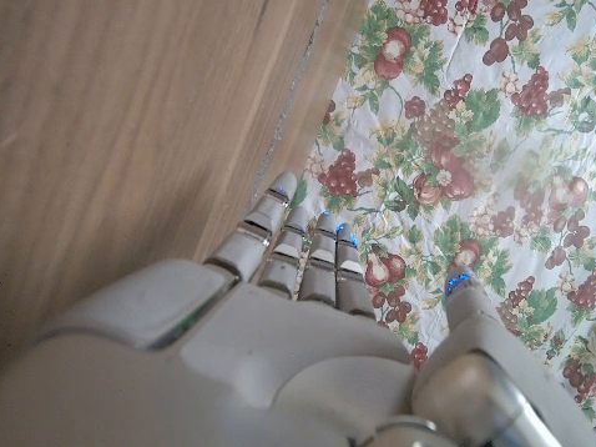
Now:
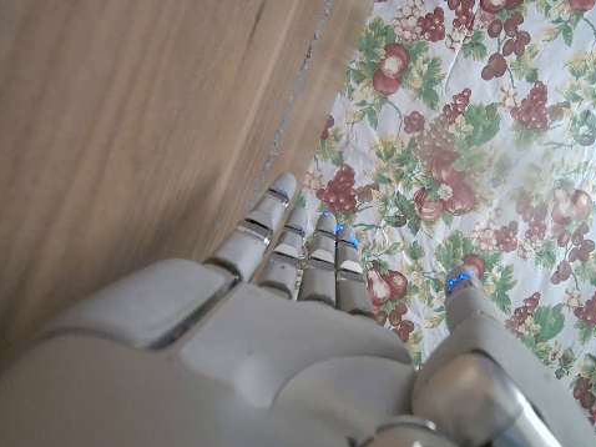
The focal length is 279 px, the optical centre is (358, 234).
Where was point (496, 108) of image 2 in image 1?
[497, 93]
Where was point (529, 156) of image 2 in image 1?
[528, 142]
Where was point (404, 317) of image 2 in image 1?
[402, 299]
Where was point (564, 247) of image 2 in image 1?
[559, 233]
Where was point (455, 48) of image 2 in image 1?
[457, 32]
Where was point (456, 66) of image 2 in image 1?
[458, 51]
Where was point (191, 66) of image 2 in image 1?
[204, 58]
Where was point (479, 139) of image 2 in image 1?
[479, 125]
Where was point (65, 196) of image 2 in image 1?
[103, 175]
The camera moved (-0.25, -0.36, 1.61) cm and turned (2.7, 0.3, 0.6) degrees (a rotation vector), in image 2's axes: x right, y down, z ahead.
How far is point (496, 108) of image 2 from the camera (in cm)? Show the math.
Same point in image 1: (497, 93)
Lens distortion: small, but non-square pixels can throw off triangulation
Depth ≈ 56.3 cm
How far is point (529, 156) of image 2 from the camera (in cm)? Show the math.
Same point in image 1: (528, 142)
Lens distortion: small, but non-square pixels can throw off triangulation
Depth ≈ 57.3 cm
